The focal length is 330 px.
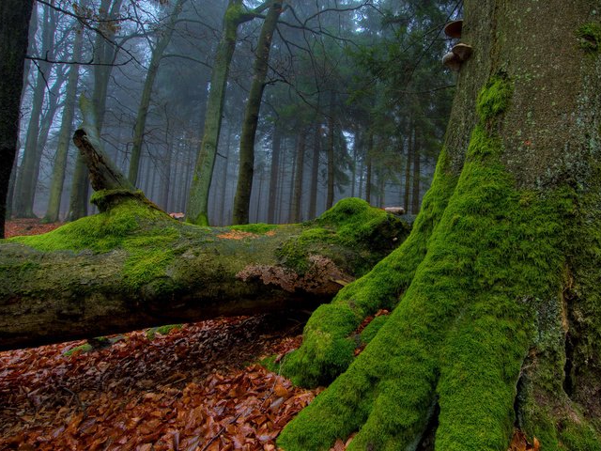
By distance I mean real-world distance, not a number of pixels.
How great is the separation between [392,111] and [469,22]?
45.6 feet

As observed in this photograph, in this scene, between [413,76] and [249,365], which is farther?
[413,76]

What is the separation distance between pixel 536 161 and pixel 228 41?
11211 millimetres

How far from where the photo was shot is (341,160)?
20.2 meters

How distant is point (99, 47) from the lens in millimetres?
14042

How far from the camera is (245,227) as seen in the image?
4.53 m

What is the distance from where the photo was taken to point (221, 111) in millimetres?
10913

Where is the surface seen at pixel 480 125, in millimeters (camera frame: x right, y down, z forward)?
(1454, -805, 2574)

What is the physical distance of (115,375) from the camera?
399 cm

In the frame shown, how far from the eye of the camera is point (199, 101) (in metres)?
27.2

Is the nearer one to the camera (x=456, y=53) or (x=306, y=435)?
(x=306, y=435)

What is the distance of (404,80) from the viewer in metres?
8.97

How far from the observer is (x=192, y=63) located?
24.6 meters

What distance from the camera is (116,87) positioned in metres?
29.7

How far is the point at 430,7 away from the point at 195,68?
20.0 metres

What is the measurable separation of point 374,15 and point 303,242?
2099 cm

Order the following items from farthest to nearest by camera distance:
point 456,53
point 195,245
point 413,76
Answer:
point 413,76 → point 195,245 → point 456,53

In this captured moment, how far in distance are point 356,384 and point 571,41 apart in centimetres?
278

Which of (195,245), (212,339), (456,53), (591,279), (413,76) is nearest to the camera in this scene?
(591,279)

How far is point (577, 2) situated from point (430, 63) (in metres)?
7.16

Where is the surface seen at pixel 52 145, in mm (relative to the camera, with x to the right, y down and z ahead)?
(-22507, -7322, 32164)

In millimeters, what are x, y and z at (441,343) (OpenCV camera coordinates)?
(869, 721, 1972)
